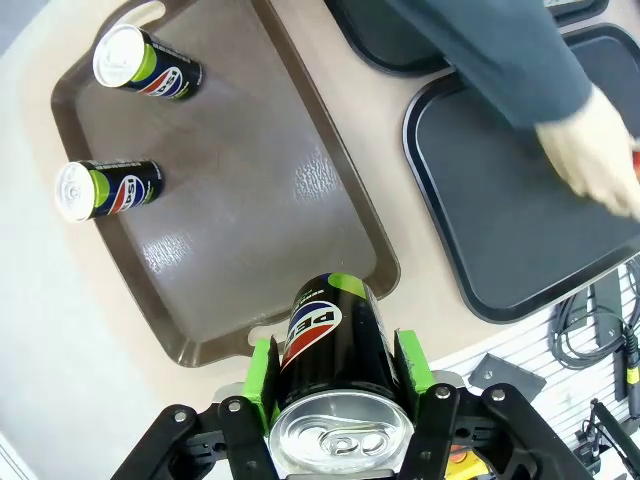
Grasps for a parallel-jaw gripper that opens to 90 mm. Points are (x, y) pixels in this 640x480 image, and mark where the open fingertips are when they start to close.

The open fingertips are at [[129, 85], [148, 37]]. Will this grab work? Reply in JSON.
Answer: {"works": false, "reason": "too_narrow"}

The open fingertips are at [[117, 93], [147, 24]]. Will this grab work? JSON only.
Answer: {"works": true}

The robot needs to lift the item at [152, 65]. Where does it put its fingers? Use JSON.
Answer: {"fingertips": [[123, 101], [154, 20]]}

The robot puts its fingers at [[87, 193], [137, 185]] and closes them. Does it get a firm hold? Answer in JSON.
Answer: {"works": false, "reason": "finger_hits_object"}

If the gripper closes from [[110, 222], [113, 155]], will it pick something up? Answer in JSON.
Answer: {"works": true}

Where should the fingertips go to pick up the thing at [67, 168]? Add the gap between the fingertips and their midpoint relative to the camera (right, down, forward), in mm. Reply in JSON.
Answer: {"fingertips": [[90, 147], [103, 227]], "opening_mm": 74, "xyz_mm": [-202, -52, 281]}

